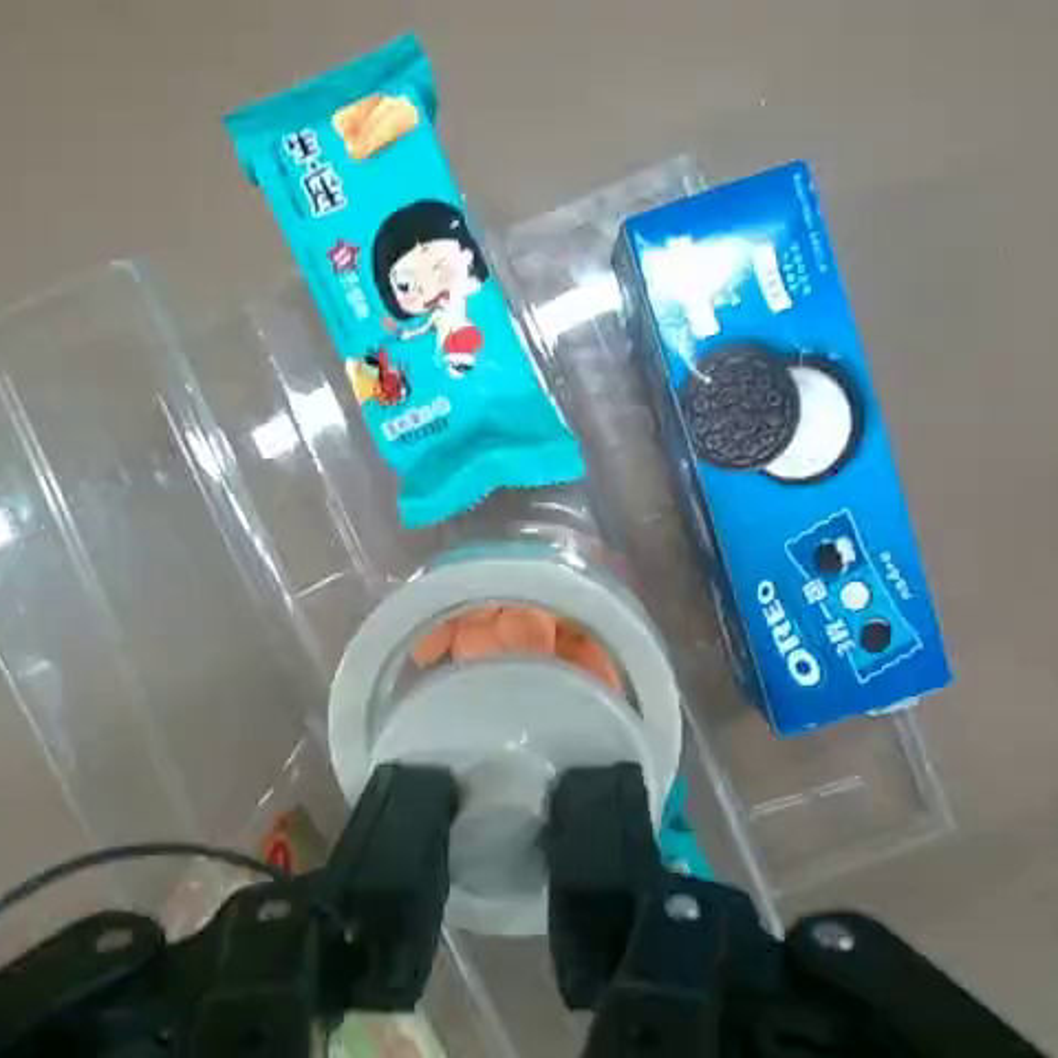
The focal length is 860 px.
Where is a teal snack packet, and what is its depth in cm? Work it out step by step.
Location: (342, 153)
Edge pixels: (319, 78), (498, 486)
Apparent size = sqrt((498 - 319)^2 + (486 - 78)^2) = 446 px
Actual size ≈ 11.7 cm
Distance from the camera = focal length * actual size / apparent size = 860 * 11.7 / 446 = 22.6 cm
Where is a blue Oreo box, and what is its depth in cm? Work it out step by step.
Location: (772, 428)
Edge pixels: (702, 194), (856, 712)
Apparent size = sqrt((856 - 702)^2 + (712 - 194)^2) = 540 px
Actual size ≈ 17.3 cm
Distance from the camera = focal length * actual size / apparent size = 860 * 17.3 / 540 = 27.6 cm
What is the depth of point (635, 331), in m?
0.309
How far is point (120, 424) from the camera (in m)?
0.351
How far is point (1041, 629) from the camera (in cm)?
36.4
